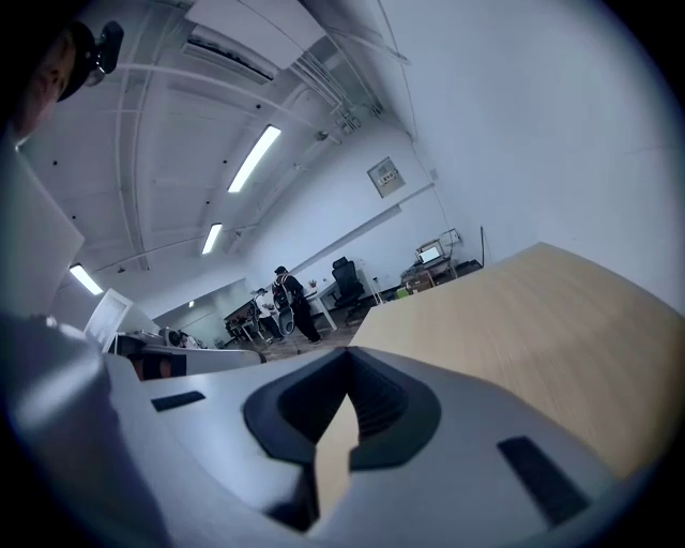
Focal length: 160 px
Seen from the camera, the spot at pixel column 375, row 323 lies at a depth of 2.6 ft.
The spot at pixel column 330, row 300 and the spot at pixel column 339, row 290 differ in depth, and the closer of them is the spot at pixel column 339, row 290.
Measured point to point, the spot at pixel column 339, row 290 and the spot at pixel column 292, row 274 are 5.6 ft apart.
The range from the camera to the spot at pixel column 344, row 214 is 9.9 ft.
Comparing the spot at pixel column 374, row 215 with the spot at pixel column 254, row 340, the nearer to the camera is the spot at pixel column 374, row 215.
